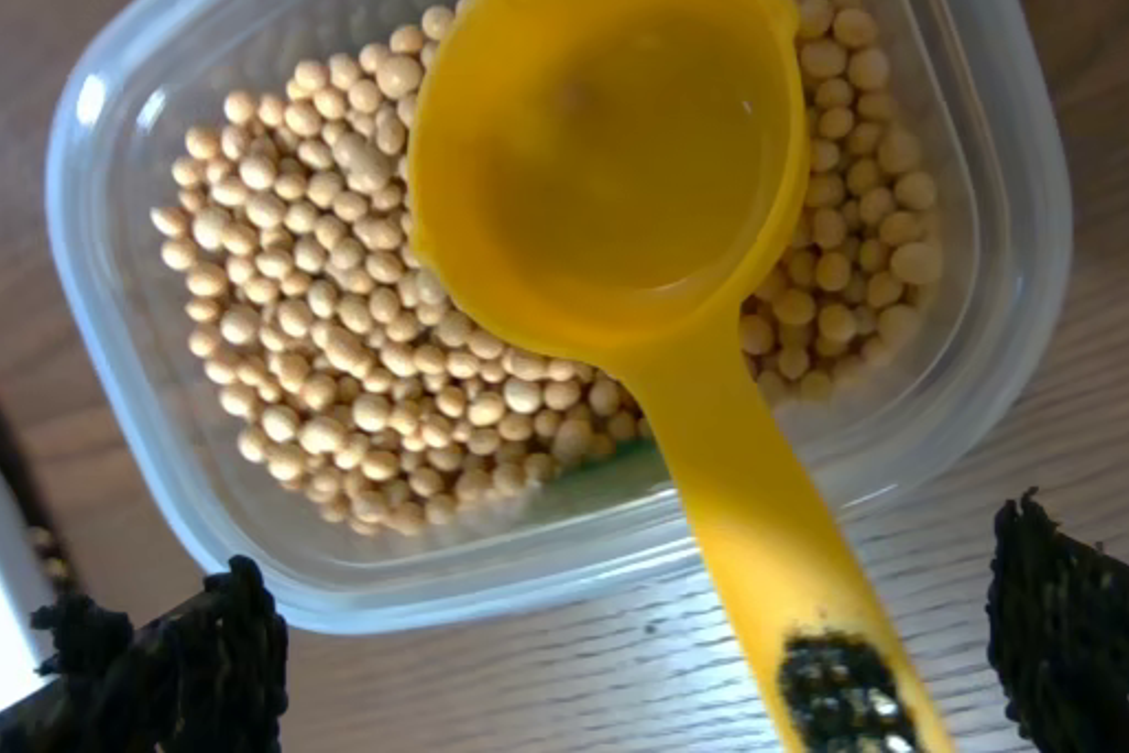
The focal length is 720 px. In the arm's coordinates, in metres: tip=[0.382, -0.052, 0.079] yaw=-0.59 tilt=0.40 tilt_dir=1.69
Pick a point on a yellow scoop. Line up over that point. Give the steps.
Yellow scoop: pixel (608, 168)
Where the gripper would land: (649, 545)
Offset right in the image ≈ -0.011 m
Offset up in the image ≈ 0.063 m
Image right, in the arm's axes = (cos(yaw), sin(yaw)) = (cos(-0.59), sin(-0.59)) = (0.831, -0.556)
Image up, in the arm's axes = (-sin(yaw), cos(yaw)) = (0.556, 0.831)
Move = offset right × image right + offset up × image up = -0.011 × (0.831, -0.556) + 0.063 × (0.556, 0.831) = (0.026, 0.058) m
Target = tip + move = (0.382, -0.052) + (0.026, 0.058) = (0.408, 0.006) m
Distance to move = √(0.026² + 0.058²) = 0.064 m
Lined up before moving (within 0.02 m)? 0.064 ≥ 0.02, so no
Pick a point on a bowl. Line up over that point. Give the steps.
Bowl: pixel (212, 36)
Where the gripper would land: (649, 545)
Offset right in the image ≈ -0.078 m
Offset up in the image ≈ 0.086 m
Image right, in the arm's axes = (cos(yaw), sin(yaw)) = (cos(-0.59), sin(-0.59)) = (0.831, -0.556)
Image up, in the arm's axes = (-sin(yaw), cos(yaw)) = (0.556, 0.831)
Move = offset right × image right + offset up × image up = -0.078 × (0.831, -0.556) + 0.086 × (0.556, 0.831) = (-0.017, 0.115) m
Target = tip + move = (0.382, -0.052) + (-0.017, 0.115) = (0.365, 0.063) m
Distance to move = √((-0.017)² + 0.115²) = 0.116 m
Lined up before moving (within 0.02 m)? 0.116 ≥ 0.02, so no
